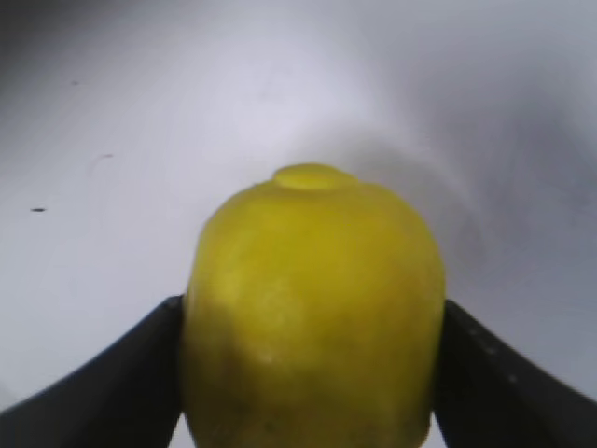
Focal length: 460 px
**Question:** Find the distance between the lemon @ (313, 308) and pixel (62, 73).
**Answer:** 126 mm.

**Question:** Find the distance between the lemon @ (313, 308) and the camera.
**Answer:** 83 mm.

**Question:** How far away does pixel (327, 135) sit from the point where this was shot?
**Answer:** 157 mm.

